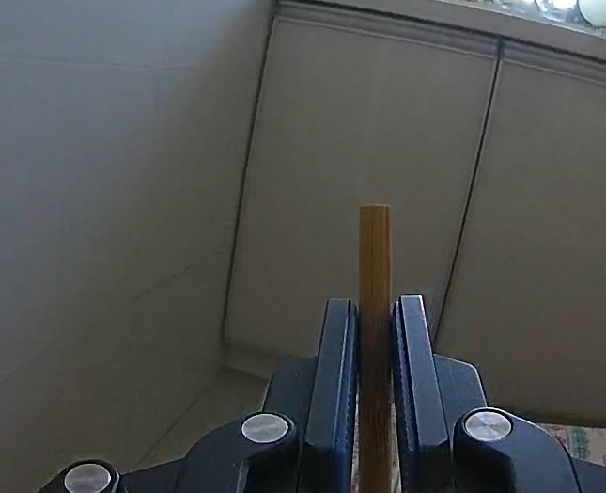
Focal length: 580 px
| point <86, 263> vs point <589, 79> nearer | point <86, 263> |
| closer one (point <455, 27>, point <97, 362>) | point <97, 362> |
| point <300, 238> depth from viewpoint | 1.058 metres |
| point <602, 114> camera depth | 0.865 metres |
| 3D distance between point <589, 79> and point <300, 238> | 0.584 metres |
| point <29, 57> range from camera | 0.438 metres |
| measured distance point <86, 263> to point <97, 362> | 0.141 metres |
